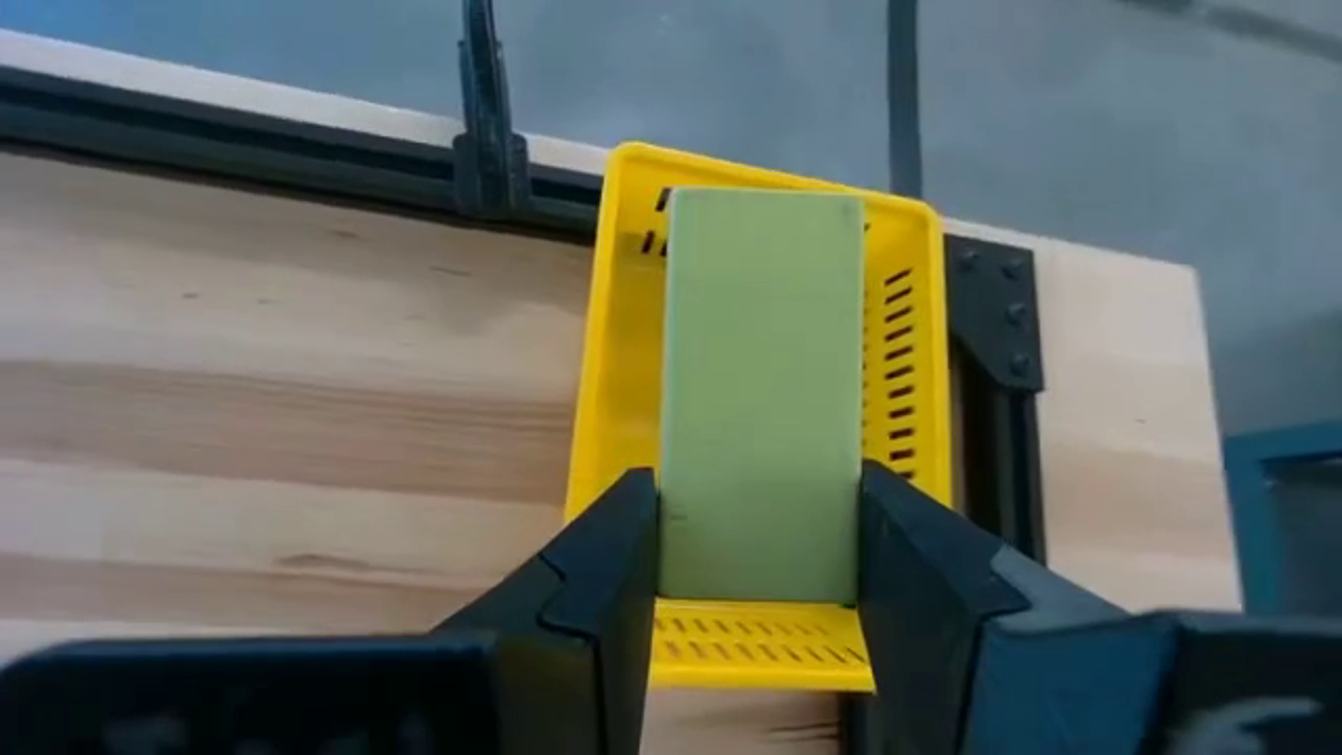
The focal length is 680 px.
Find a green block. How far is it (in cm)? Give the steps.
Pixel: (762, 357)
Opposite edges: (755, 598), (769, 191)
Size in the image = sqrt((769 - 755)^2 + (598 - 191)^2) = 407 px
Actual size: about 6.2 cm
Distance from the camera = focal length * actual size / size in the image = 680 * 6.2 / 407 = 10.4 cm
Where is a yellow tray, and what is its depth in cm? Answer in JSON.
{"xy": [785, 646], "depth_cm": 19.7}
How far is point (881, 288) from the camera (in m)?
0.249
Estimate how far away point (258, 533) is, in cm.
21.4
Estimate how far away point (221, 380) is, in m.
0.222
